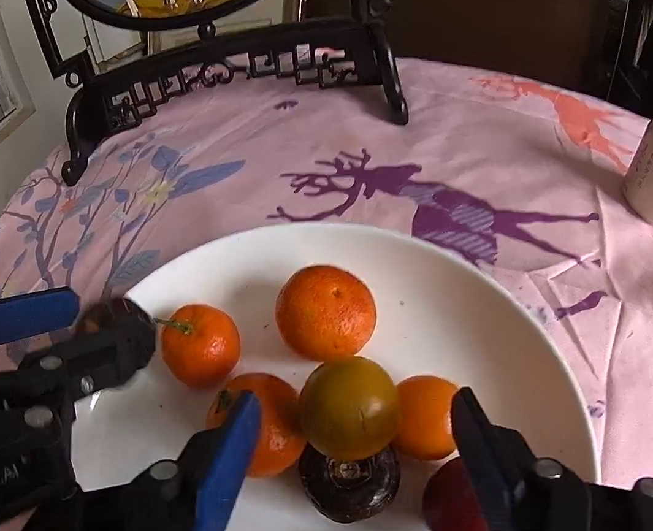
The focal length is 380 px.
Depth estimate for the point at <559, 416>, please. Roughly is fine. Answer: 13 cm
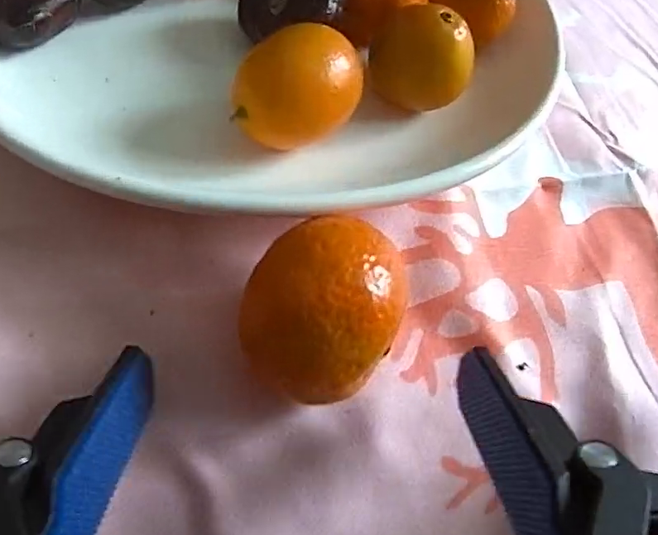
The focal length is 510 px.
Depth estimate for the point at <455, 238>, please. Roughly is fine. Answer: 16 cm
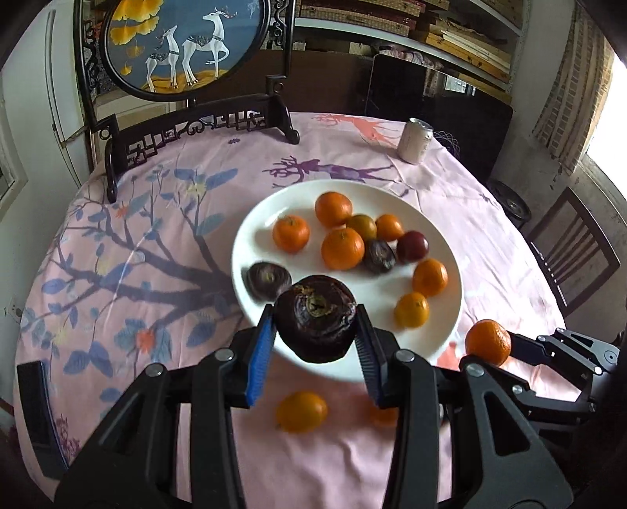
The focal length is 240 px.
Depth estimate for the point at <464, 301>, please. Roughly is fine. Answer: 26 cm
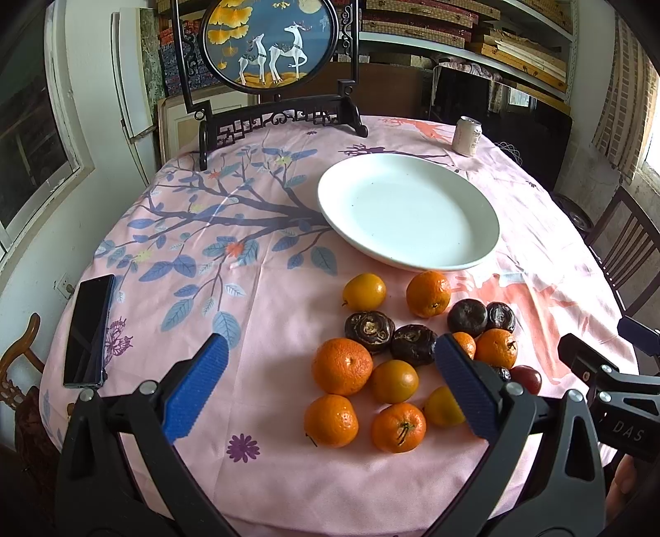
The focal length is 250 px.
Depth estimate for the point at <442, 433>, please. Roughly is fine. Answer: 16 cm
